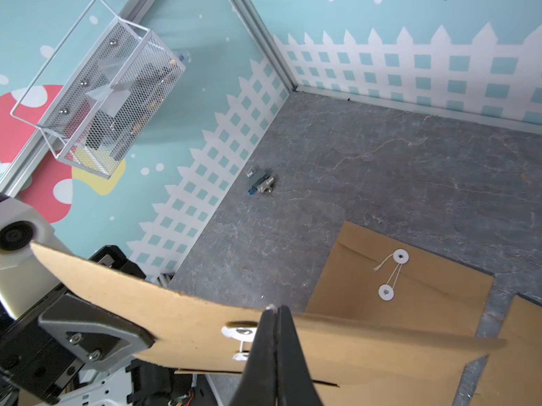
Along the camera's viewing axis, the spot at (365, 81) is 57.1 centimeters out.
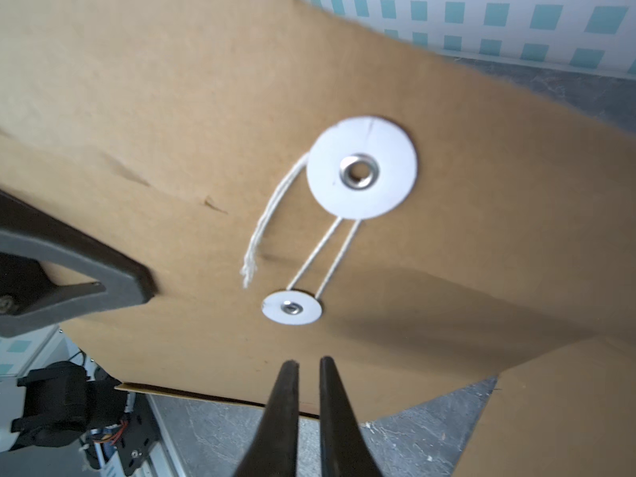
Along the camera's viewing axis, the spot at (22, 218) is 8.8 centimeters out.
